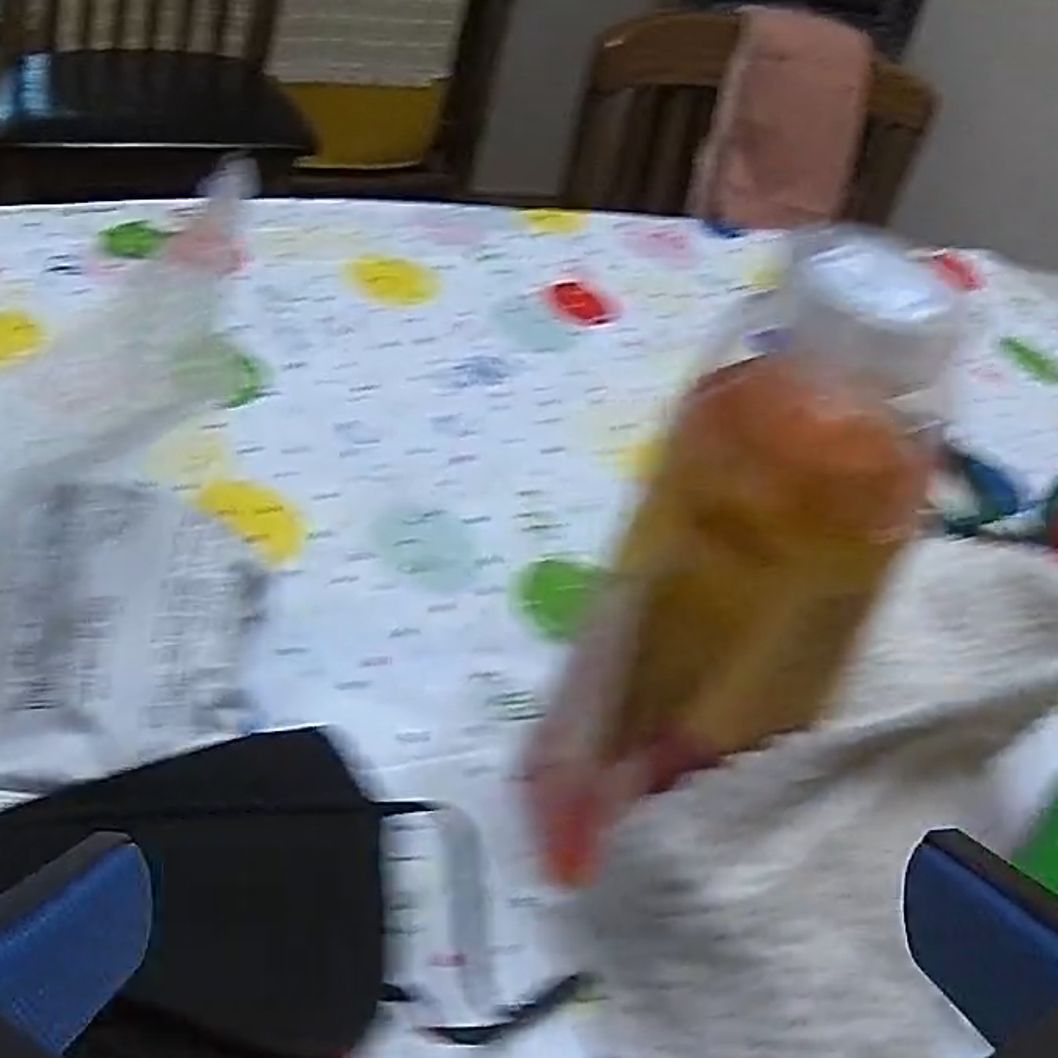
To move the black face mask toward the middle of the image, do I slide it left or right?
Right.
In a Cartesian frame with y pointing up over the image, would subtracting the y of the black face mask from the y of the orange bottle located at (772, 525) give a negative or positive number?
Positive.
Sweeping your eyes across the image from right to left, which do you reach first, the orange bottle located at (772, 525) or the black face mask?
The orange bottle.
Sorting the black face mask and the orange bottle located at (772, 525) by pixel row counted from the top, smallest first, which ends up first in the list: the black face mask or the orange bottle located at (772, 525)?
The orange bottle.
